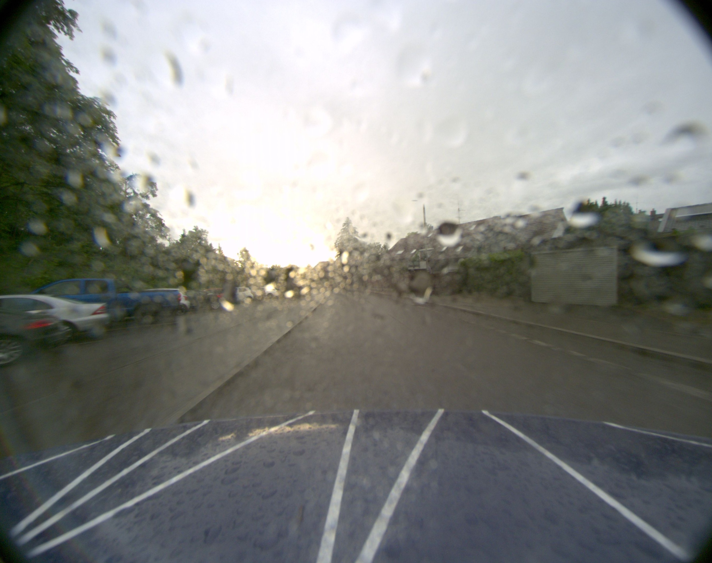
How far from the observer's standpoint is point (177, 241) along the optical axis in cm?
3392

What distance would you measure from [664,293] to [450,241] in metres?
24.1

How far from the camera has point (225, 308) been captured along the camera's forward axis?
1947cm

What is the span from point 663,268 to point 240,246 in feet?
115

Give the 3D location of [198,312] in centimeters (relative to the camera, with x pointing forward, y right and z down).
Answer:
(1596, -1016, 180)

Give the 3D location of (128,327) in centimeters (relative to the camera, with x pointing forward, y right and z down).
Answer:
(1068, -977, 184)

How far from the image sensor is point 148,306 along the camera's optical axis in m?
10.6

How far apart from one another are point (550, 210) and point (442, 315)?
22.6 m

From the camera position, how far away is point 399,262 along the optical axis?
111 ft

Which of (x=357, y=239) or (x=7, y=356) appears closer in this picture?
(x=7, y=356)

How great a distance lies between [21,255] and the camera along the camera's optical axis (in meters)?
14.8

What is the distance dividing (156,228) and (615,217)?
42.3m

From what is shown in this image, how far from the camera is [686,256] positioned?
7511mm

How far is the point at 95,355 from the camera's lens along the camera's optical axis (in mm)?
6320

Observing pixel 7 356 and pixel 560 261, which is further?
pixel 560 261

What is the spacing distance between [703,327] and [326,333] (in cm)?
964

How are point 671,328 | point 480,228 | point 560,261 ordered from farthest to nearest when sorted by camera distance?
point 480,228
point 560,261
point 671,328

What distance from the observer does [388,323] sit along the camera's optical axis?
956 cm

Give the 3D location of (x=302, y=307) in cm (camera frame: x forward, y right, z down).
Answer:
(1721, -378, 160)

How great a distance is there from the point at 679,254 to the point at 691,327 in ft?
10.4

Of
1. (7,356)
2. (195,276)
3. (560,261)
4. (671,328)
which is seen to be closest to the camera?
(7,356)

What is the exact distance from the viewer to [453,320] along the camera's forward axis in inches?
380

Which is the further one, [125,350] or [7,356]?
[125,350]
